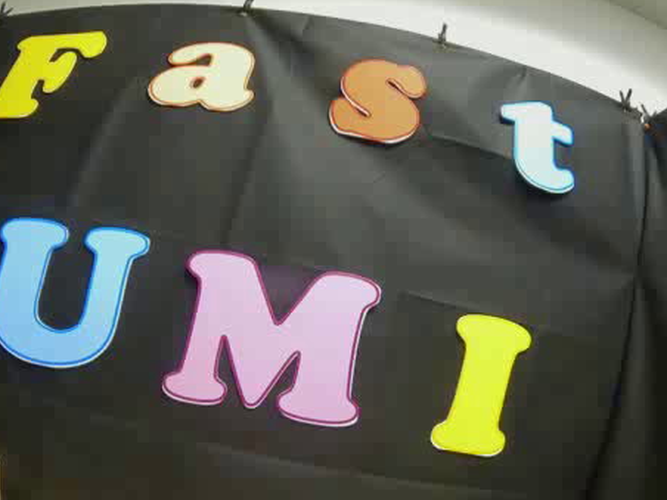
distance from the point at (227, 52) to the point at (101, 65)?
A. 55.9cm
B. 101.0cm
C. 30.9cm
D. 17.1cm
C
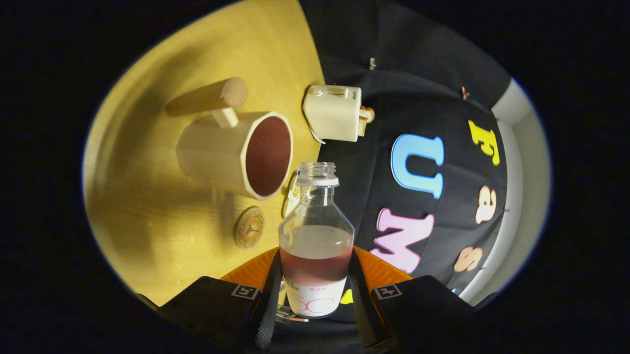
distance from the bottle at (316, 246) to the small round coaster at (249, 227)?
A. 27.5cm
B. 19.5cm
B
